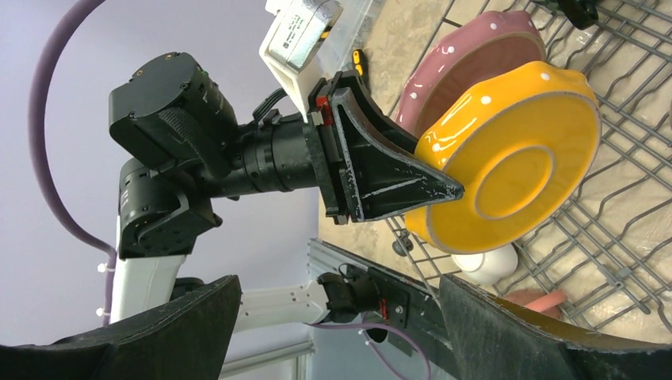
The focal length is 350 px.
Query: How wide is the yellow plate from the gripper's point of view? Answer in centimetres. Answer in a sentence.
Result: The real width of the yellow plate is roughly 17.6 centimetres.
